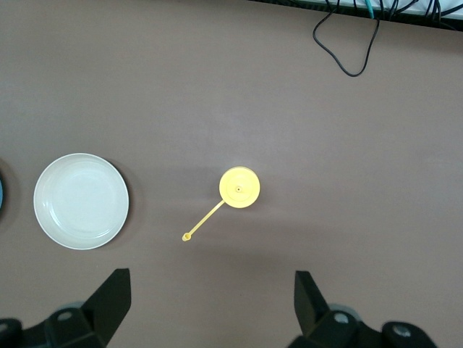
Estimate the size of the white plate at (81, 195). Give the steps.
Actual size ≈ 19.6 cm
Opposite edges: (35, 186), (126, 216)
Apparent size = √((126 - 35)² + (216 - 186)²) = 96 px
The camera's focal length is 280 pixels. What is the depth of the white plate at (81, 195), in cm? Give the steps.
Distance from the camera = focal length · actual size / apparent size = 280 · 19.6 / 96 = 57.2 cm
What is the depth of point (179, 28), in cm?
58.2
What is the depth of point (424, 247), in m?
0.579
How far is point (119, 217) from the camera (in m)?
0.580
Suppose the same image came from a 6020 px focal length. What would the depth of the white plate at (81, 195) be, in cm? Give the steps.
Distance from the camera = focal length · actual size / apparent size = 6020 · 19.6 / 96 = 1229.1 cm
